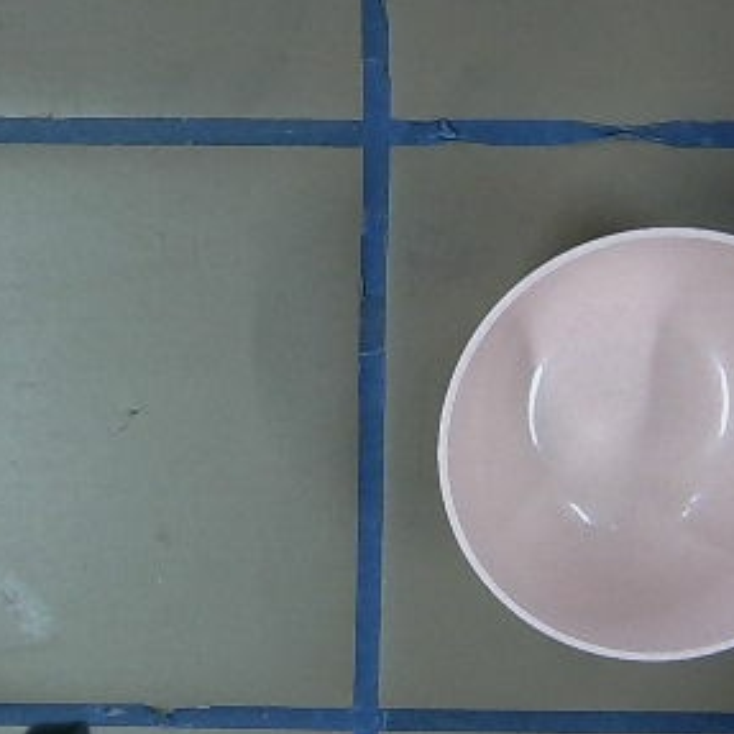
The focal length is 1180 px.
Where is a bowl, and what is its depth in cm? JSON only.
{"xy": [666, 446], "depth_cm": 45.9}
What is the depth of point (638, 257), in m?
0.42
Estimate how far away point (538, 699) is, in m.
0.49
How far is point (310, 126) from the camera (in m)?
0.44
